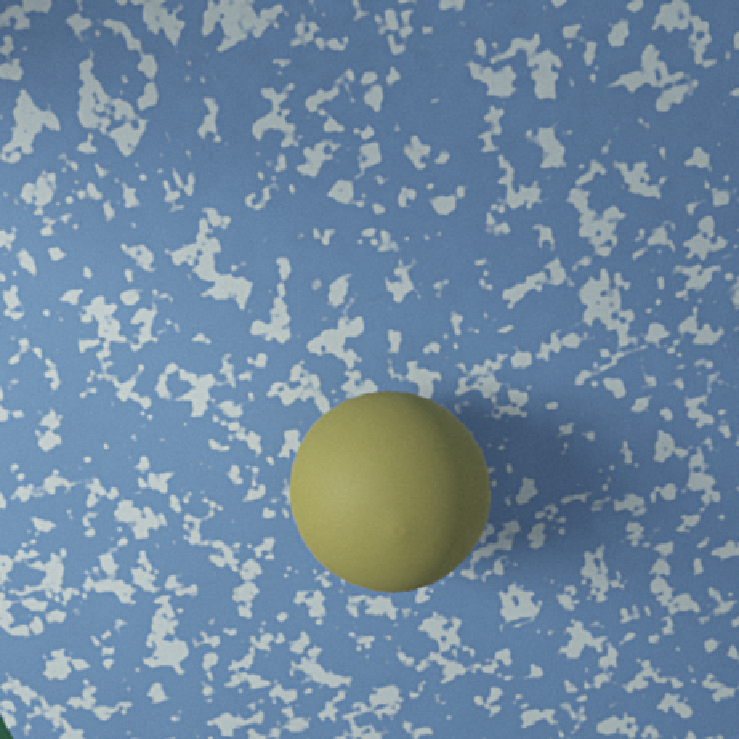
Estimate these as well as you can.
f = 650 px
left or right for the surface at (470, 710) right
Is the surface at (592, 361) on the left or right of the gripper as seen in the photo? right
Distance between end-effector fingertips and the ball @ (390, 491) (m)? roughly 0.087 meters
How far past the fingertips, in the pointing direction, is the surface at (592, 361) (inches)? roughly 5.6 inches
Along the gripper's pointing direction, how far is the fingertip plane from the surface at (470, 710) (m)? roughly 0.145 meters
